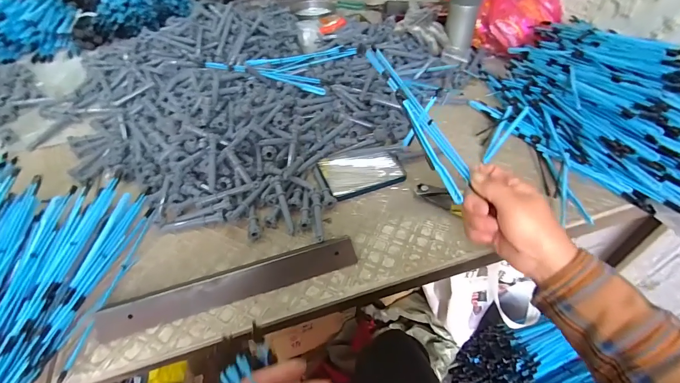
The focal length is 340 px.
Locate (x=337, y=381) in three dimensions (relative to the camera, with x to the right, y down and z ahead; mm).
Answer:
(-6, 577, 1020)

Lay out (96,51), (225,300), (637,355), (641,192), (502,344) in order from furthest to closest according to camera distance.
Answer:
(96,51)
(502,344)
(641,192)
(225,300)
(637,355)

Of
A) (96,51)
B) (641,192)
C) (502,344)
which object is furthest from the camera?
(96,51)

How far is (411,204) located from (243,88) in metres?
0.364

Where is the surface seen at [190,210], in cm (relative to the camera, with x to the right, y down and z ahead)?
(-23.3, 3.0, 52.5)

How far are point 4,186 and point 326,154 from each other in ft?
1.472

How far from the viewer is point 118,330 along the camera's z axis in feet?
1.292

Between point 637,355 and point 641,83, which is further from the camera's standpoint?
point 641,83

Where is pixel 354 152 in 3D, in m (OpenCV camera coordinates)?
(0.025, -0.069, 0.588)

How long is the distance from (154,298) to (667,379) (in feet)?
1.627

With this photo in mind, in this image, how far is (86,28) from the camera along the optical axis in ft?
2.887

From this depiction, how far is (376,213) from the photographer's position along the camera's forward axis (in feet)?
1.676

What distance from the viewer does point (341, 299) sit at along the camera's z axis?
0.419m

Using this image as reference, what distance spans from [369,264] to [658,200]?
0.407m

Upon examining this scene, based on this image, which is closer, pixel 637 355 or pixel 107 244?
pixel 637 355

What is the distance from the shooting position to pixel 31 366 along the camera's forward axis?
1.165ft

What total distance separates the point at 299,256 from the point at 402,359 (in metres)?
0.306

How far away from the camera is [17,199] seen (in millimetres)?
451

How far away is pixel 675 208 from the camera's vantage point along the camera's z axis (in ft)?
1.482

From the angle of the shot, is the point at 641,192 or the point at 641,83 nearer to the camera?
the point at 641,192

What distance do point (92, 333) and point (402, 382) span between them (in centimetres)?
46.7

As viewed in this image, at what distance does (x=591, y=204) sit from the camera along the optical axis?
50.4 centimetres

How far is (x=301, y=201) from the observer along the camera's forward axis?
51.3 cm
